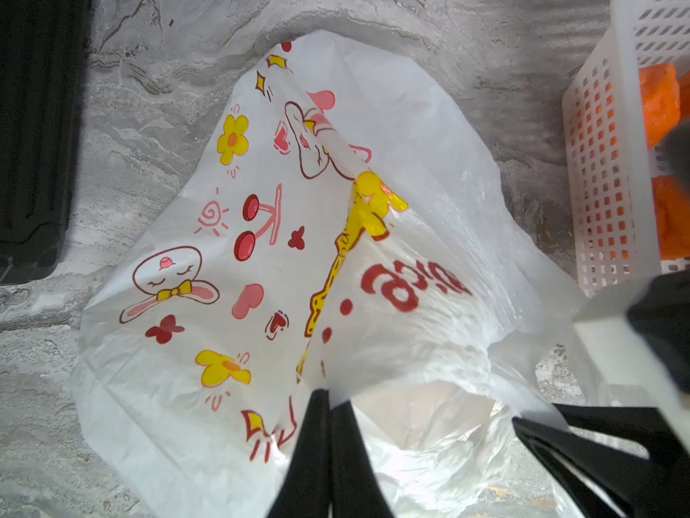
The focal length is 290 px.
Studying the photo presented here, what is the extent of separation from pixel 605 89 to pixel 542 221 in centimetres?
11.4

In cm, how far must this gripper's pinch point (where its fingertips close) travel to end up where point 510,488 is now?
29.9

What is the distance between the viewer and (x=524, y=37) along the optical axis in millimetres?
313

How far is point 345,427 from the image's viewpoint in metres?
0.078

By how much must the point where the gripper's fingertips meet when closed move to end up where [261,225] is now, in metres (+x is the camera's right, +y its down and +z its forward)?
(-0.070, -0.074, 0.154)

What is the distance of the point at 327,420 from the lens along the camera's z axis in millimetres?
80

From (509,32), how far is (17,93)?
47.4 cm

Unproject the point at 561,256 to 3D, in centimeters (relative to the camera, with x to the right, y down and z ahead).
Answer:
(21.9, -0.3, 30.4)

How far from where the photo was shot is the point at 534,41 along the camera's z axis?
313mm

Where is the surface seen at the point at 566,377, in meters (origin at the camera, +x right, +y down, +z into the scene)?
(0.217, 0.108, 0.300)

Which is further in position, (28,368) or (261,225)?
(28,368)

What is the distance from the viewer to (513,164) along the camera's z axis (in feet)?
1.007

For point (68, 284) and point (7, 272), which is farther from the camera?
point (68, 284)

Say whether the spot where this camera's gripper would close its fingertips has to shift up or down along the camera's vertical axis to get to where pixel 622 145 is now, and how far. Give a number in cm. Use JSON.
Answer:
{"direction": "up", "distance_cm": 12.7}

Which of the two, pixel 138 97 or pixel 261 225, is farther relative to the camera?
pixel 138 97

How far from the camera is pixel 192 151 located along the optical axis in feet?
0.973

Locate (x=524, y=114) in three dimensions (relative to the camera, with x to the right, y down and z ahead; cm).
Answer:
(19.0, -14.4, 31.0)

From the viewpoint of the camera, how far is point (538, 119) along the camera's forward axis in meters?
0.310

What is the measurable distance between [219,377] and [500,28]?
1.390ft

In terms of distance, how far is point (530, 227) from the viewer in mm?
304

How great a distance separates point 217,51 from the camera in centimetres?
30.1

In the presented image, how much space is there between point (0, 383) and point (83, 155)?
0.232 metres

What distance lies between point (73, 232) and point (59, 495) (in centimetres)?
24.1

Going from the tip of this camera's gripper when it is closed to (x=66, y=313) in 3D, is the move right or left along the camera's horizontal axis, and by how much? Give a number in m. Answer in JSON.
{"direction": "left", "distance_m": 0.281}

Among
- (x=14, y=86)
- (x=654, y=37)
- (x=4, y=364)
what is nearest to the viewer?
(x=14, y=86)

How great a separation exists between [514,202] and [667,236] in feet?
0.383

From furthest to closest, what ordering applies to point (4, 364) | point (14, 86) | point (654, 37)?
1. point (4, 364)
2. point (654, 37)
3. point (14, 86)
